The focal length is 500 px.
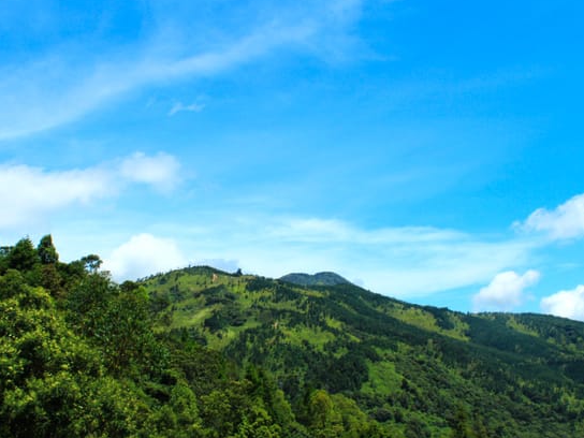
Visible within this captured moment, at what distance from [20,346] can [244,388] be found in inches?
1900

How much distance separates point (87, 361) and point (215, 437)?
37253 millimetres

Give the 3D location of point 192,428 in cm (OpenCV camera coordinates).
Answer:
(-1035, 2182, 5101)

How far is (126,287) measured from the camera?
72880 mm

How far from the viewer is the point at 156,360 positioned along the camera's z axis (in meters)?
45.0

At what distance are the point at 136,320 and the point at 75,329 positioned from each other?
485 centimetres

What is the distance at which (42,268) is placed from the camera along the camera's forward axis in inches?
2965

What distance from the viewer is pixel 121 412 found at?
24.4 m

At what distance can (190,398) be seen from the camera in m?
69.9

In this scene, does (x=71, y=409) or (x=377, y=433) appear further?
(x=377, y=433)

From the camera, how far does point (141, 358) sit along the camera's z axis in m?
42.5

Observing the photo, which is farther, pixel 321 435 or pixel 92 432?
pixel 321 435

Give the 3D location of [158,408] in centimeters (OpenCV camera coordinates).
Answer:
(-1556, 2204, 5691)

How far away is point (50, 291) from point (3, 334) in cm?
4825

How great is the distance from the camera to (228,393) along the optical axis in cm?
6445

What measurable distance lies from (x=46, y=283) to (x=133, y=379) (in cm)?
2407

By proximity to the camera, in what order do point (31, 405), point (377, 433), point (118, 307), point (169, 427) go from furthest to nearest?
point (377, 433)
point (169, 427)
point (118, 307)
point (31, 405)

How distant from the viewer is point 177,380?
7615 cm

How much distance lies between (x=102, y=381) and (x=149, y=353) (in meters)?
18.5

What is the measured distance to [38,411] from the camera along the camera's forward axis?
20.8 m

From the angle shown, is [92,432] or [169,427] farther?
[169,427]

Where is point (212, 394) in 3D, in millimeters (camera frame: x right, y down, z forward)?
(-10892, 23829, 66855)

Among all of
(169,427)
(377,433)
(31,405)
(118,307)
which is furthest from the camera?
(377,433)
